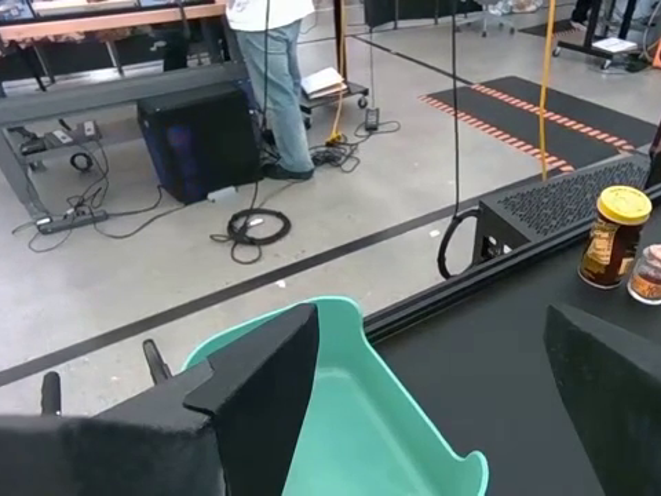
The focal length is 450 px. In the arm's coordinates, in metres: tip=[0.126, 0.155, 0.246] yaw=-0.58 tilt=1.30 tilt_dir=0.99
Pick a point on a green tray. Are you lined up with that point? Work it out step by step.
Green tray: at (357, 412)
Where the gripper would land if lowered straight down: below the image
Offset right in the image ≈ -0.038 m
Offset up in the image ≈ 0.153 m
Image right, in the arm's axes = (cos(yaw), sin(yaw)) = (cos(-0.58), sin(-0.58)) = (0.836, -0.548)
Image up, in the arm's axes = (-sin(yaw), cos(yaw)) = (0.548, 0.836)
Move = offset right × image right + offset up × image up = -0.038 × (0.836, -0.548) + 0.153 × (0.548, 0.836) = (0.052, 0.149) m
New position = tip + move = (0.126, 0.155) + (0.052, 0.149) = (0.178, 0.304) m
Length of the move = √(0.052² + 0.149²) = 0.158 m
Lined up (within 0.02 m)? 0.158 ≥ 0.02, so no
